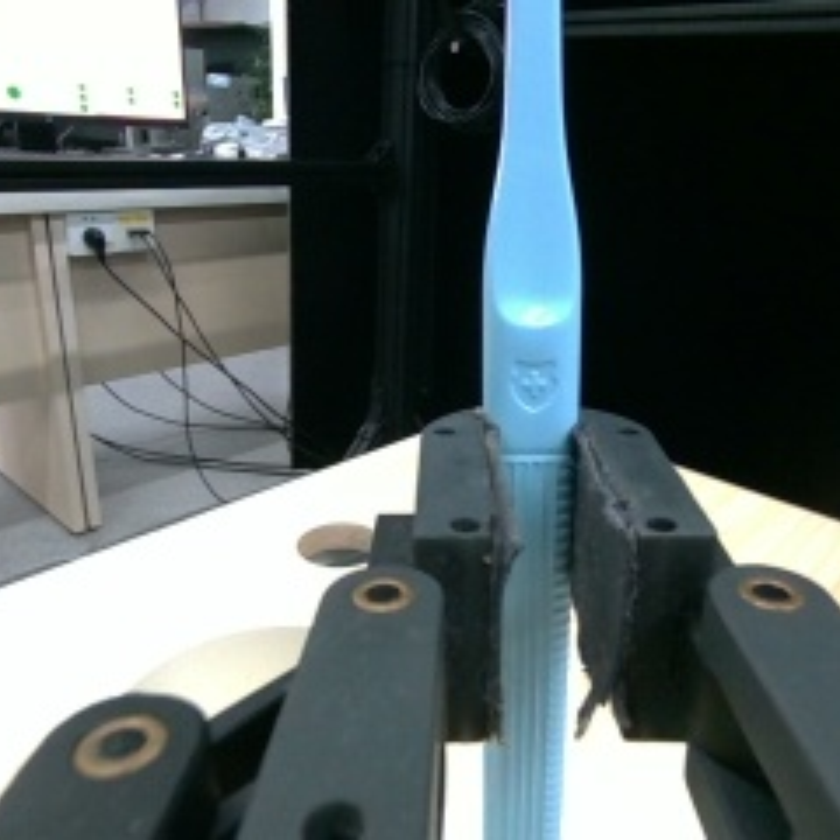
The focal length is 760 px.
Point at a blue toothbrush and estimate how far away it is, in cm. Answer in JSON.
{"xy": [533, 260], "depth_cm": 9.5}
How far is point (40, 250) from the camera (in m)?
1.38
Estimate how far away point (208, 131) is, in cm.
187.6
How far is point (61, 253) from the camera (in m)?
1.41
